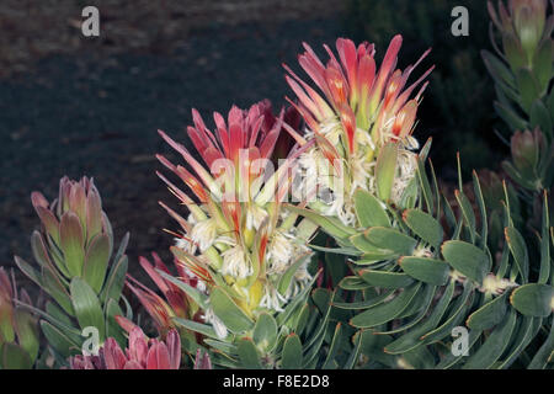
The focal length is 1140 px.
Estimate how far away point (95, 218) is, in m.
0.601
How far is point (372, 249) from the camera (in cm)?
56.4
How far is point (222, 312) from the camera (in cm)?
54.1
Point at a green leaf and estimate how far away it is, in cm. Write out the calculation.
Pixel: (544, 245)
Edge pixels: (543, 283), (545, 192)
Span in the image = √((545 − 543)² + (283 − 192)²) = 91 px
Real span ≈ 4.7 cm
Depth = focal length × real span ÷ span in the image = 1140 × 4.7 ÷ 91 = 58.9 cm
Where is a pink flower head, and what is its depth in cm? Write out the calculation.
Pixel: (134, 353)
Edge pixels: (70, 361), (180, 349)
Span in the image = √((180 − 70)² + (361 − 349)²) = 111 px
Real span ≈ 4.8 cm
Depth = focal length × real span ÷ span in the image = 1140 × 4.8 ÷ 111 = 49.3 cm
